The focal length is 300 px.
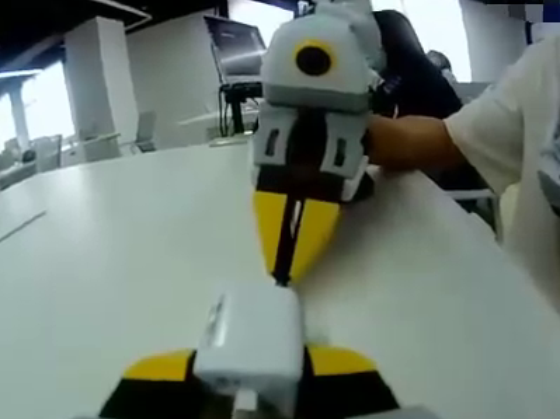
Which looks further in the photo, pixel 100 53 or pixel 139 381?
pixel 100 53

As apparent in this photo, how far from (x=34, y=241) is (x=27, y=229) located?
8.5cm

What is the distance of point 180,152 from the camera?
0.718 metres

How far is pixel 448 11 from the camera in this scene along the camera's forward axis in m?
3.553

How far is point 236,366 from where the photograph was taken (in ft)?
0.251

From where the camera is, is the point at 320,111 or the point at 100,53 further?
the point at 100,53

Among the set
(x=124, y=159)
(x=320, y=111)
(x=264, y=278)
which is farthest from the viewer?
(x=124, y=159)

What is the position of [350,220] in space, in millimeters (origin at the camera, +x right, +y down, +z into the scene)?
(62, 10, 254)

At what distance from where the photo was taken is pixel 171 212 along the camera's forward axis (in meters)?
0.316

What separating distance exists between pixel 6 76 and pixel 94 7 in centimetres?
239.8

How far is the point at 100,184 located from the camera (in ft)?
1.652

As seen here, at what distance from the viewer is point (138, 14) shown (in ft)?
12.090

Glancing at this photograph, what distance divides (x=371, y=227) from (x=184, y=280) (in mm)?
152

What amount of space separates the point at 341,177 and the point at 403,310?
0.090 m

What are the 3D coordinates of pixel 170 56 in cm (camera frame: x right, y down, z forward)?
(-180.8, -265.7, 435.1)

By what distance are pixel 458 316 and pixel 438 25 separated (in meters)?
5.386

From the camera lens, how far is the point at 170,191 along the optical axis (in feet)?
1.294

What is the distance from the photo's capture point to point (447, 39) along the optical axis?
3.747 m

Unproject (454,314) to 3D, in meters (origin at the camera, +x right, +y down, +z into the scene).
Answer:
(0.096, 0.056, 0.133)

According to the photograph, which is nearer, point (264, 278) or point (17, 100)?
point (264, 278)

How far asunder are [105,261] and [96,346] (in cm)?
11.0

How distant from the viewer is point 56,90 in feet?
12.921

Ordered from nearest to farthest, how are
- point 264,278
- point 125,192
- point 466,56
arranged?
point 264,278, point 125,192, point 466,56
